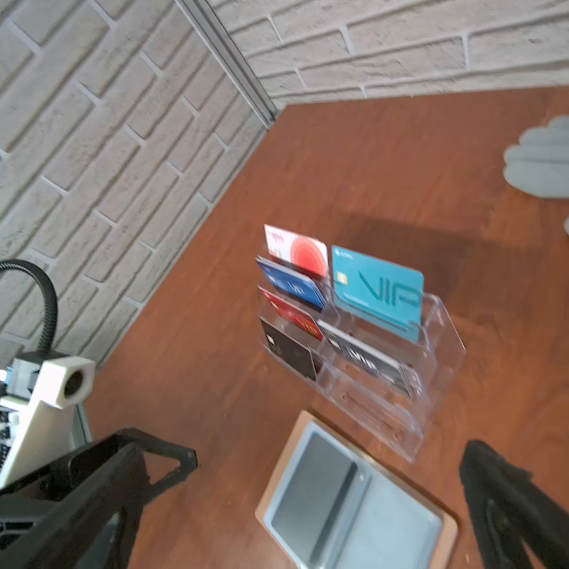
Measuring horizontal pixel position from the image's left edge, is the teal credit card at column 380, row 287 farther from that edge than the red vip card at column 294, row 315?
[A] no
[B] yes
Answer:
B
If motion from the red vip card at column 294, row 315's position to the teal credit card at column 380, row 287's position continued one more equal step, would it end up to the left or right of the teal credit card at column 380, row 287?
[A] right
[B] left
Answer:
A
